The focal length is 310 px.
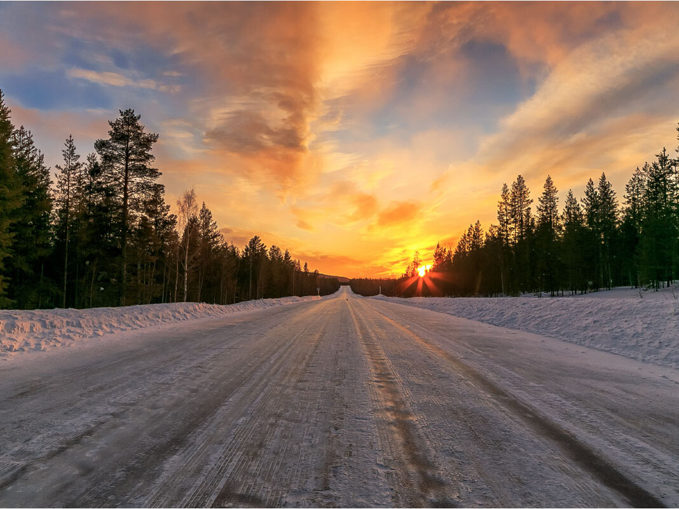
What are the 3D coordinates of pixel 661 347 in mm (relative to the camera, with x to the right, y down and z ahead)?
(7512, 2189, 7169)

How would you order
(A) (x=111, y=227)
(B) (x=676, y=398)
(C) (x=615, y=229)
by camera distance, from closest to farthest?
1. (B) (x=676, y=398)
2. (A) (x=111, y=227)
3. (C) (x=615, y=229)

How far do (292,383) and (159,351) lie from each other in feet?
13.3

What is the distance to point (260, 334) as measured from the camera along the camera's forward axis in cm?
960

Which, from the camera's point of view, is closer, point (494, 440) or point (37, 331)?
point (494, 440)

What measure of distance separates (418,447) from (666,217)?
4512cm

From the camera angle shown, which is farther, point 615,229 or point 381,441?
point 615,229

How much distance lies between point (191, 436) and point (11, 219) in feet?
85.2

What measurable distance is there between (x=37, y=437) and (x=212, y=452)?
1.81 metres

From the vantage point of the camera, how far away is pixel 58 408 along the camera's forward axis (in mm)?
3728

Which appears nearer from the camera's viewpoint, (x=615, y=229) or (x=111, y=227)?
(x=111, y=227)

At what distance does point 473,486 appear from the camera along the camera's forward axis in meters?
2.20

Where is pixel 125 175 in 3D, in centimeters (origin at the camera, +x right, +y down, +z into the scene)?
(-1511, -554, 2193)

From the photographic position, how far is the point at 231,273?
57.5 meters

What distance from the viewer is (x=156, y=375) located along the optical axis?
16.4ft

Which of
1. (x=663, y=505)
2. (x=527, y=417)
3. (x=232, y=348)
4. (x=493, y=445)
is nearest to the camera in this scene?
(x=663, y=505)

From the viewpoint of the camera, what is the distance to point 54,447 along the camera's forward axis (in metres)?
2.78

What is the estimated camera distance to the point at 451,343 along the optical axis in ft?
27.6

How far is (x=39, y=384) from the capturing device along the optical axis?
4.69m

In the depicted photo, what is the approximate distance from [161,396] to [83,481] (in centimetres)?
188

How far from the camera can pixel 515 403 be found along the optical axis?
3.95 m

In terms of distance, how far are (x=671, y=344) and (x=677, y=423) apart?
5.33 meters

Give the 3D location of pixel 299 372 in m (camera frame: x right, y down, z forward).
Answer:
(-0.68, 2.04, 5.32)
